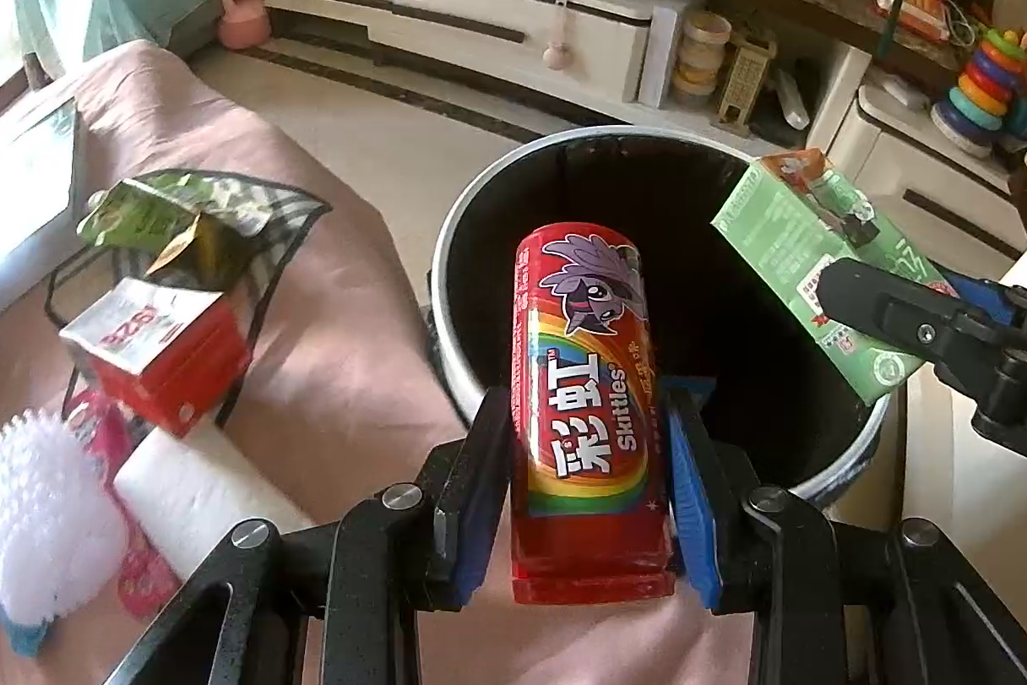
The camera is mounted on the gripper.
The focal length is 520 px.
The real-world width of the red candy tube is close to 1.2 inches.
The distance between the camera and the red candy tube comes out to 3.6 inches.
